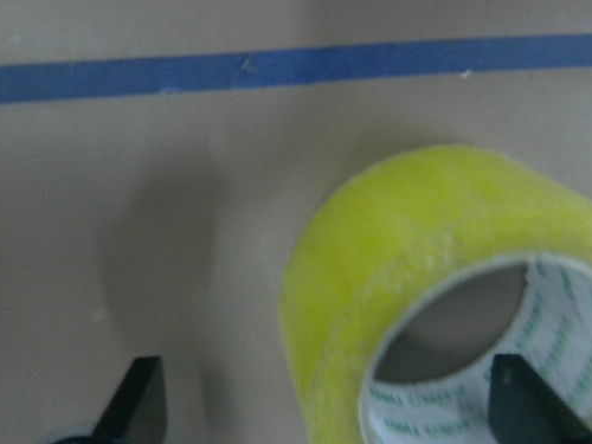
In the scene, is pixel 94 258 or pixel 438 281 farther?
pixel 94 258

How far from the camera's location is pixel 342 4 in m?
0.156

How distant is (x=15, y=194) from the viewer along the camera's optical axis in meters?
0.159

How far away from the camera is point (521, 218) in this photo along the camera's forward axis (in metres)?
0.133

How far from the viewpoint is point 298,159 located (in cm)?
17.1

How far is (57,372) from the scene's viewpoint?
184 millimetres

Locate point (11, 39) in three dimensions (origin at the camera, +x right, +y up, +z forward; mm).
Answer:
(-74, 48, 144)

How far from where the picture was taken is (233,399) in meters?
0.201

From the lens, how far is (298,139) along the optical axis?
0.169m

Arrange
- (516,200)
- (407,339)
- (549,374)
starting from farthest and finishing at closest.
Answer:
(407,339)
(549,374)
(516,200)

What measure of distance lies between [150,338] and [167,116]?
0.247 feet

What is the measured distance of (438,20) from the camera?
163mm

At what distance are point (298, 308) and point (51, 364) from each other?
88 mm

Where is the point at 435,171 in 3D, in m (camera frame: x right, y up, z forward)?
(0.040, 0.015, 0.160)

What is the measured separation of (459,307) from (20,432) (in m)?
0.163

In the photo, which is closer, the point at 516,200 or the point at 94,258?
the point at 516,200

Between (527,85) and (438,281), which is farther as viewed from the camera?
(527,85)

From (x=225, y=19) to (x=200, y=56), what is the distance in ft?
0.039

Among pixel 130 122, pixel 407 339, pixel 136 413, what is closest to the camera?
pixel 136 413

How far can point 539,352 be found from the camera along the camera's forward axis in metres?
0.193

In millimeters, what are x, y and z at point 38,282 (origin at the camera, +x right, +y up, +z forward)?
(-80, -19, 171)

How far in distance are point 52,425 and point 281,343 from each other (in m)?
0.085

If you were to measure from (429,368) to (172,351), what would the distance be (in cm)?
9.7
